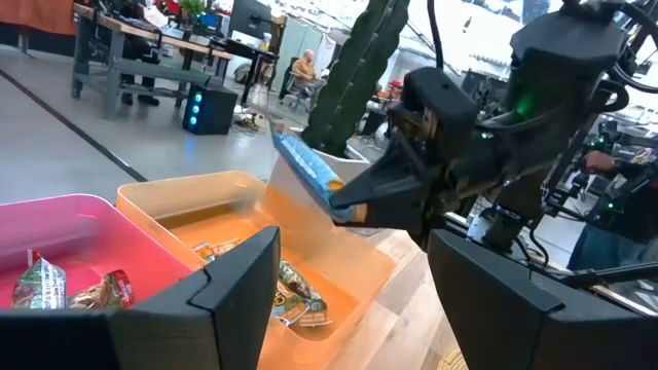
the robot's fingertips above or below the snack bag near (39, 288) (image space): Above.
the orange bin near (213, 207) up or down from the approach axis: Down.
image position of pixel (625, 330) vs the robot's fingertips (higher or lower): Lower.
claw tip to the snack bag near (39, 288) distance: 25.1 centimetres.
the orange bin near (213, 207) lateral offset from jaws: Left 17.3 centimetres.
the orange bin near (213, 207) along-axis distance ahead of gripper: 32.1 centimetres.
